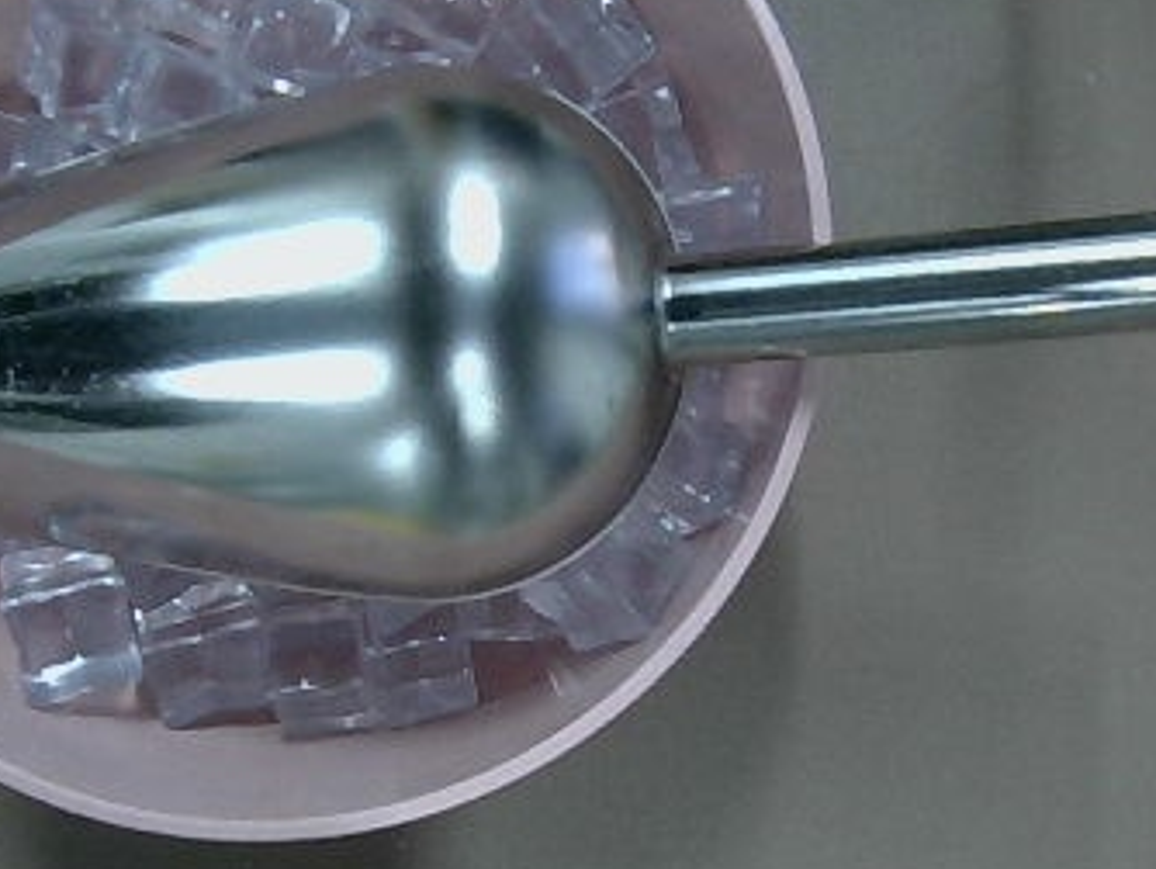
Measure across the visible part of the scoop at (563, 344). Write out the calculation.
Physical size ≈ 7.6 cm
Opposite edges: (496, 84), (608, 519)
Apparent size = √((608 - 496)² + (519 - 84)²) = 449 px
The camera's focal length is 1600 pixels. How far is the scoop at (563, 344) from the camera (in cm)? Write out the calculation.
Distance = focal length × physical size / apparent size = 1600 × 7.6 / 449 = 27.1 cm
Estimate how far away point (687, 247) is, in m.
0.309
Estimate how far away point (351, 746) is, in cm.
32.0
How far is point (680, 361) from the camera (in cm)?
26.9
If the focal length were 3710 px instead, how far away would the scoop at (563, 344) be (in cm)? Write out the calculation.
Distance = focal length × physical size / apparent size = 3710 × 7.6 / 449 = 62.8 cm
